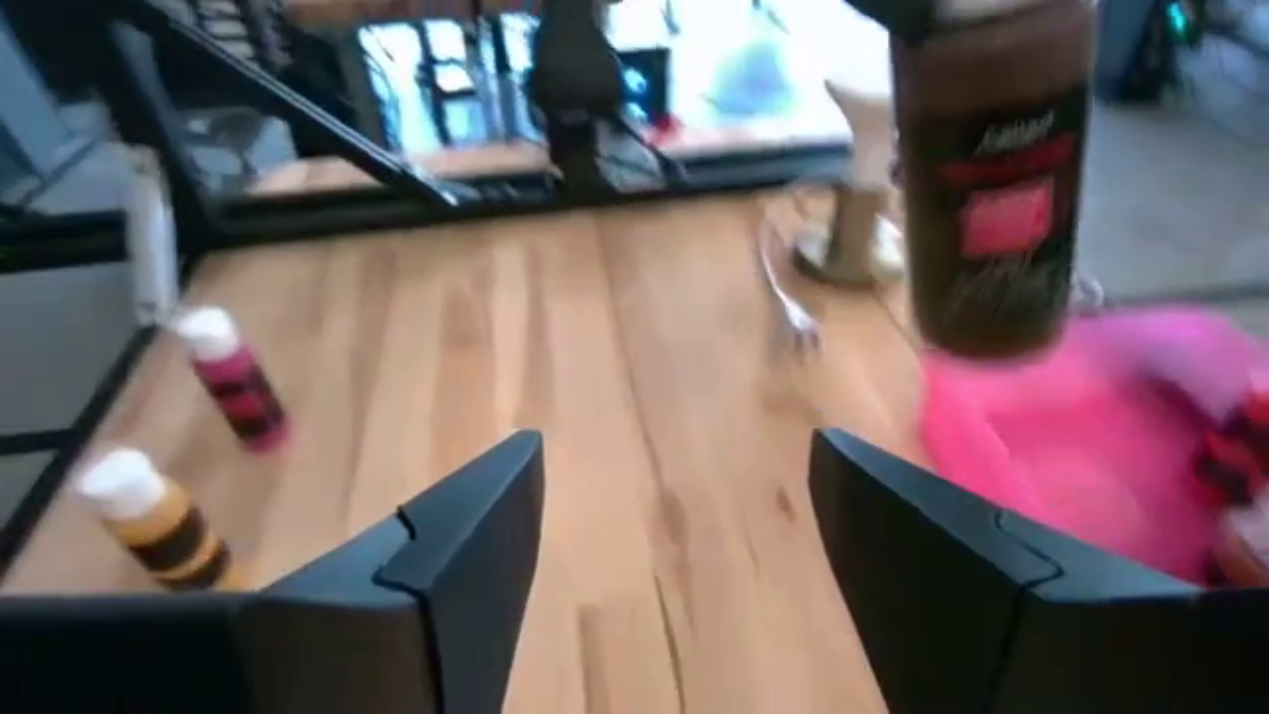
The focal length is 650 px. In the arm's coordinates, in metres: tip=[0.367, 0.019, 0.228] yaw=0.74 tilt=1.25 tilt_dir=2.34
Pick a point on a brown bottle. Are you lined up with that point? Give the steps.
Brown bottle: pixel (992, 181)
Where the gripper would land, going straight down: below the image
Error right in the image ≈ 0.062 m
Error up in the image ≈ 0.045 m
Image right, in the arm's axes = (cos(yaw), sin(yaw)) = (cos(0.74), sin(0.74)) = (0.738, 0.674)
Image up, in the arm's axes = (-sin(yaw), cos(yaw)) = (-0.674, 0.738)
Move = error right × image right + error up × image up = 0.062 × (0.738, 0.674) + 0.045 × (-0.674, 0.738) = (0.015, 0.075) m
Goal = tip + move = (0.367, 0.019) + (0.015, 0.075) = (0.382, 0.094) m
Length of the move = √(0.015² + 0.075²) = 0.076 m
Lined up (within 0.02 m)? 0.076 ≥ 0.02, so no
